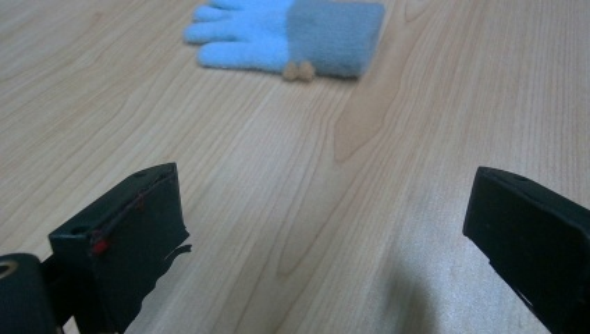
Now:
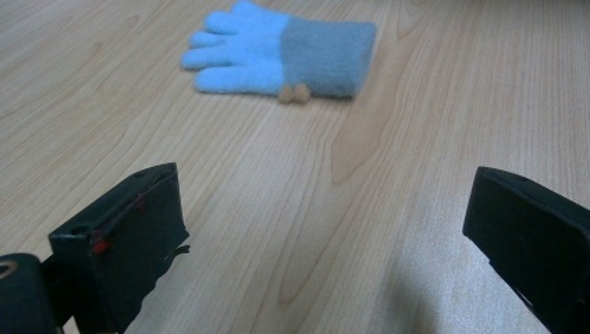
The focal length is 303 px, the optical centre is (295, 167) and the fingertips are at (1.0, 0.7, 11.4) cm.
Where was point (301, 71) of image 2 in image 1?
[307, 49]
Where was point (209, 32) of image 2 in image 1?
[214, 7]
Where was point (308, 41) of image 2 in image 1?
[315, 18]
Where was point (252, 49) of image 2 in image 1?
[258, 25]
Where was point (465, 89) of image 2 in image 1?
[471, 75]
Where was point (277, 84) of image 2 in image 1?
[282, 61]
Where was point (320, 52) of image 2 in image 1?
[327, 30]
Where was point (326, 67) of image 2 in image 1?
[333, 45]
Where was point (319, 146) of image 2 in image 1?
[322, 124]
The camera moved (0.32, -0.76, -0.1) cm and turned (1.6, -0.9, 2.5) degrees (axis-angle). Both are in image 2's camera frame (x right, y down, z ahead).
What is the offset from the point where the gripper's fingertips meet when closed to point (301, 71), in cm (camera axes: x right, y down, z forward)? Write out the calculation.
Same point in image 1: (307, 49)
Lens distortion: small
Without the rotation = (307, 49) rotated by (-1.6, 0.9, -2.5) degrees = (307, 58)
Disparity in y = 58 - 71 = -13 px
Pixels from centre = 58 - 167 = -109 px
Depth = (focal length · move down - pixels from centre · move ahead) / disparity = (303 · (-0.76) - (-109) · (-0.1)) / (-13) = (-230.28 - 10.9) / (-13) = -241.18 / (-13) = 18.6 cm
Right of the camera = (x - centre x) · depth / focal length = (301 - 295) · 18.6 / 303 = 0.4 cm
Down from the camera = (y - centre y) · depth / focal length = (71 - 167) · 18.6 / 303 = -5.9 cm
Offset = (right, down, depth) - fingertips = (0.4, -5.9, 18.6) - (1.0, 0.7, 11.4) = (-0.6, -6.6, 7.2) cm
Is that point where the fingertips would close? no
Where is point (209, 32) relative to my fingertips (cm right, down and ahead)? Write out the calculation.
Same point in image 1: (214, 7)
Lens distortion: small, but the shift is too small to rely on once the turn is undone
Depth ≈ 22.1 cm
Right of the camera = (x - centre x) · depth / focal length = (209 - 295) · 22.1 / 303 = -6.3 cm
Down from the camera = (y - centre y) · depth / focal length = (32 - 167) · 22.1 / 303 = -9.8 cm
Offset = (right, down, depth) - fingertips = (-6.3, -9.8, 22.1) - (1.0, 0.7, 11.4) = (-7.3, -10.5, 10.7) cm
Is that point where the fingertips would close? no
